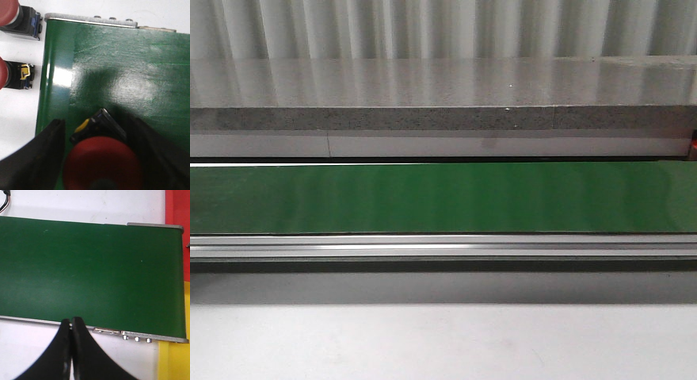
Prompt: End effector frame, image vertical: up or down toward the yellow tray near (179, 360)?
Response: down

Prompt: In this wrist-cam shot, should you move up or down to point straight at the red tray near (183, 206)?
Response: up

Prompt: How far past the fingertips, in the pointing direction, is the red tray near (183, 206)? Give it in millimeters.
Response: 297

